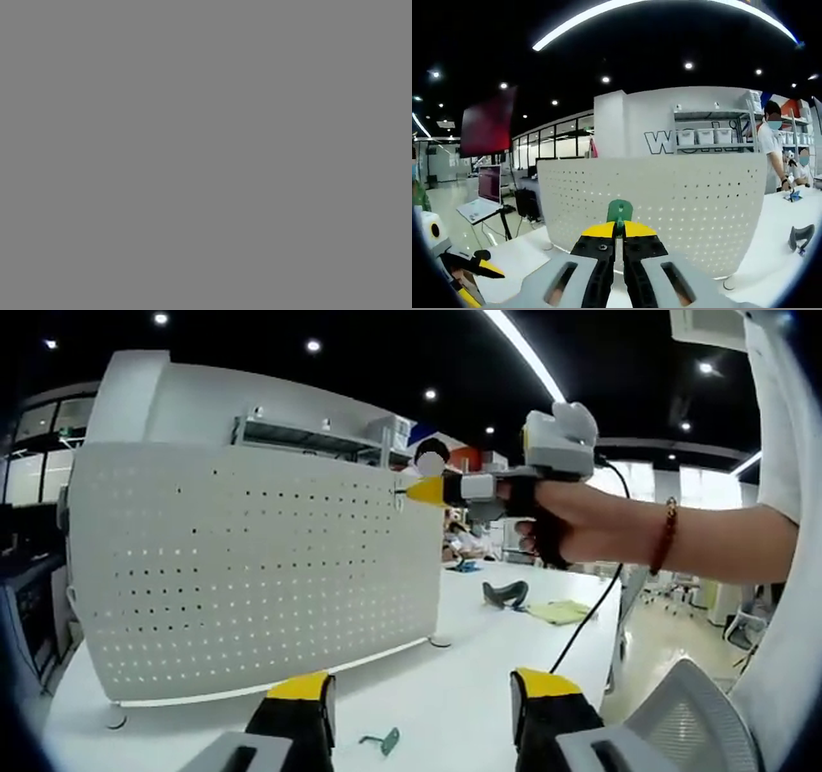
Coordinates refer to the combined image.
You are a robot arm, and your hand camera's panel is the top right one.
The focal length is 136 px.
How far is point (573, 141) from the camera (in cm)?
402.8
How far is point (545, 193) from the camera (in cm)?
44.3
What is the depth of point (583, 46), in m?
1.68
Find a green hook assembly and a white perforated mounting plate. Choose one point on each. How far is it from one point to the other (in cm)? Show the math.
Green hook assembly: at (618, 210), depth ≈ 12.9 cm
White perforated mounting plate: at (668, 206), depth ≈ 26.9 cm
Offset across the image ≈ 11.9 cm
Depth offset = 26.9 − 12.9 = 14.0 cm
Distance = √(offset across the image² + depth offset²) = √(11.9² + 14.0²) = 18.4 cm
